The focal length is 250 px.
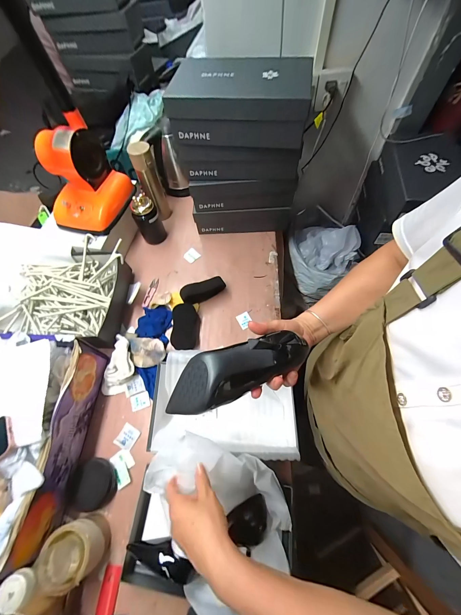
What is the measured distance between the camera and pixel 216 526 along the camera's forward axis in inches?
11.70

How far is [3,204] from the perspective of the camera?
981 mm

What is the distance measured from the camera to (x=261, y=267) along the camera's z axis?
763 millimetres

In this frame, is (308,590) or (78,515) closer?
(308,590)

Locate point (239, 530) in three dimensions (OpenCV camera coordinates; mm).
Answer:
(16, 405, 446)

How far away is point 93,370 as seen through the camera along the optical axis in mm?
592

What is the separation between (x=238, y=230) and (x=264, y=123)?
1.100 feet

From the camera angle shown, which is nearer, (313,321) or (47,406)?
(313,321)

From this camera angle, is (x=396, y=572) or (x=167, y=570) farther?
(x=396, y=572)

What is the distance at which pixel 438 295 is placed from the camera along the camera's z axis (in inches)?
8.61

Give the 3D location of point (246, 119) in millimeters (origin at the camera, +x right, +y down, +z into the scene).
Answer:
(34, -387, 505)

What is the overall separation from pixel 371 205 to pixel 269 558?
0.999 m

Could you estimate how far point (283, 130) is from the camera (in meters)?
0.515

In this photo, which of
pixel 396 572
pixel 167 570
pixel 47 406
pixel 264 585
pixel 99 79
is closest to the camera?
pixel 264 585

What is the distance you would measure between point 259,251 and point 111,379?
56.0 centimetres

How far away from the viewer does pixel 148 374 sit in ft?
2.058

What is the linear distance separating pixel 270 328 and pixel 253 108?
437 millimetres

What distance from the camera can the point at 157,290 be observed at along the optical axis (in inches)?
30.23

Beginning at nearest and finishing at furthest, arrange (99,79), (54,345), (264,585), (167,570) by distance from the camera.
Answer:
(264,585)
(167,570)
(54,345)
(99,79)

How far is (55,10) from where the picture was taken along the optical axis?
769mm

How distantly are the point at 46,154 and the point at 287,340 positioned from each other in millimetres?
751

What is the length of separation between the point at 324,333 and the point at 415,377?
0.196 meters

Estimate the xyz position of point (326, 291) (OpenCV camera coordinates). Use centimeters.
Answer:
(34.5, -5.9, 88.4)
